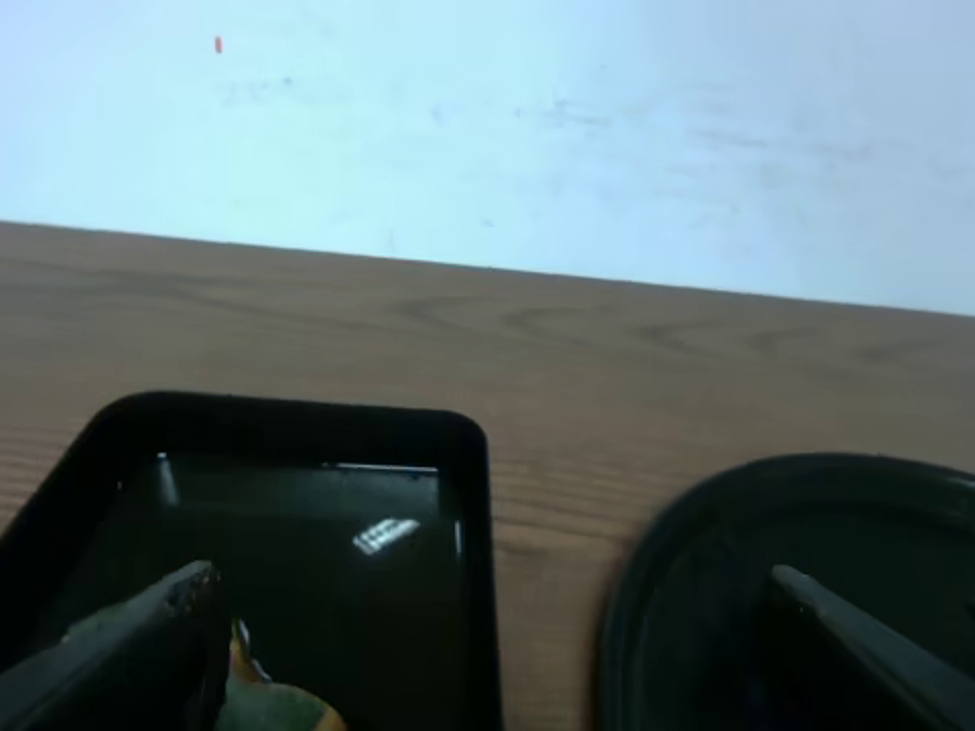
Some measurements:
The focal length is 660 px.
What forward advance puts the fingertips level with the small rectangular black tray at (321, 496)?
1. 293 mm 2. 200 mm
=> 2
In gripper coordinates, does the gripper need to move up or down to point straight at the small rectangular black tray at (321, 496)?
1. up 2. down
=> 2
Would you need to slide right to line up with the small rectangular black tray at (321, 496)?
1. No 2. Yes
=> 1
